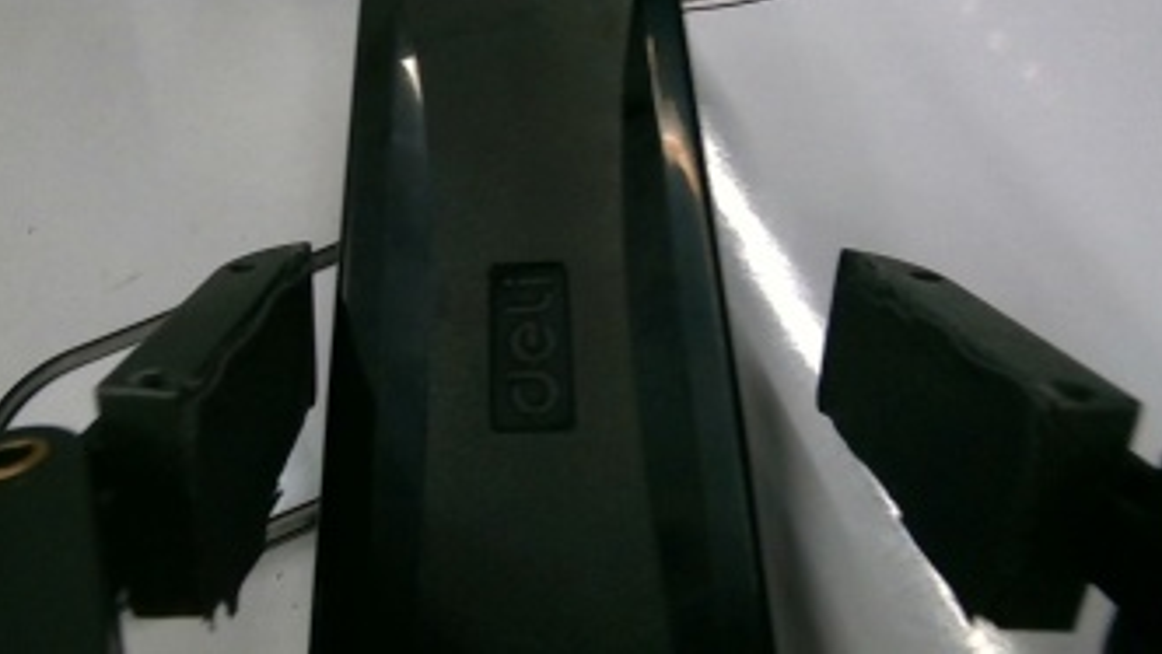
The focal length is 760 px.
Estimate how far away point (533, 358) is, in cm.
9.2
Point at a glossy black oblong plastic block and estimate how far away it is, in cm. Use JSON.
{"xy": [540, 526], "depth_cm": 8.4}
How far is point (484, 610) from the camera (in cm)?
8.1
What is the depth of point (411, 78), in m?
0.109
